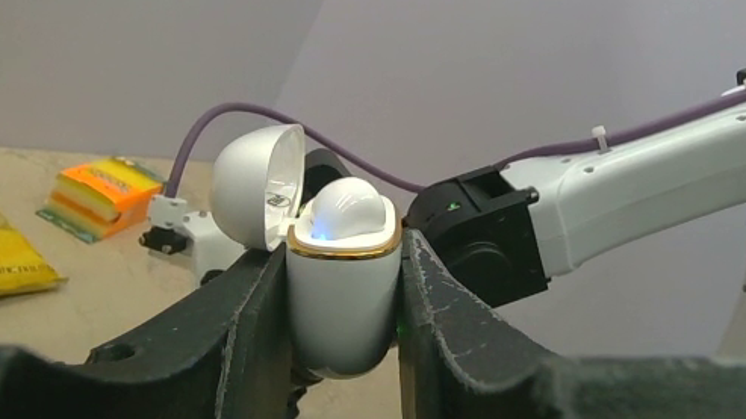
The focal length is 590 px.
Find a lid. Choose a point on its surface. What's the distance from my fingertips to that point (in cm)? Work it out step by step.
Where the fingertips would meet: at (346, 246), depth ≈ 14.8 cm
Lid: at (259, 170), depth ≈ 11.0 cm
Ahead = object depth - fingertip depth = 11.0 - 14.8 = -3.8 cm
Right of the fingertips ≈ -1.4 cm
Down from the fingertips ≈ -2.0 cm
Distance = sqrt(ahead^2 + right^2 + down^2) = sqrt((-3.8)^2 + (-1.4)^2 + (-2.0)^2) = 4.5 cm
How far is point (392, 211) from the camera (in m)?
0.122
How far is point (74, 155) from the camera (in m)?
0.773
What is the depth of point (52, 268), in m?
0.509
